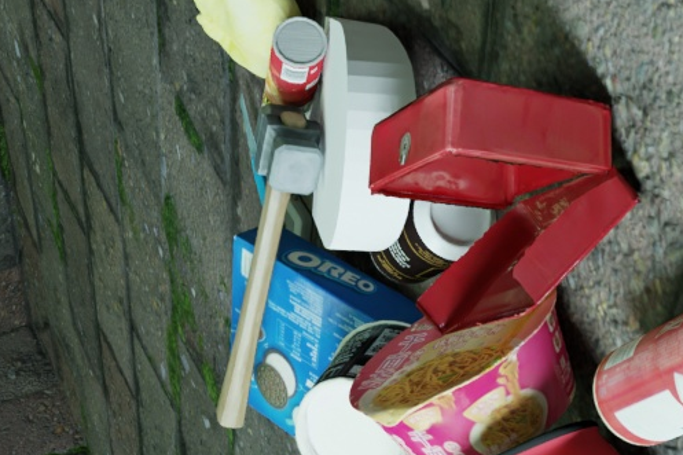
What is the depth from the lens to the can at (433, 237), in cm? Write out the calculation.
Edge pixels: (373, 265), (494, 213)
Real size across the line of sight: about 11.0 cm
Size in the image = sqrt((494 - 373)^2 + (265 - 213)^2) = 132 px
Focal length: about 1260 px
Depth = focal length * real size / size in the image = 1260 * 11.0 / 132 = 105.0 cm
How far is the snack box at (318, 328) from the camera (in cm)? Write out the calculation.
Edge pixels: (287, 230), (287, 434)
Real size across the line of sight: about 20.5 cm
Size in the image = 434 - 230 = 204 px
Depth = focal length * real size / size in the image = 1260 * 20.5 / 204 = 126.6 cm
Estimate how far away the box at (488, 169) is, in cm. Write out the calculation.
Edge pixels: (381, 195), (599, 102)
Real size across the line of sight: about 16.3 cm
Size in the image = sqrt((599 - 381)^2 + (195 - 102)^2) = 237 px
Depth = focal length * real size / size in the image = 1260 * 16.3 / 237 = 86.7 cm
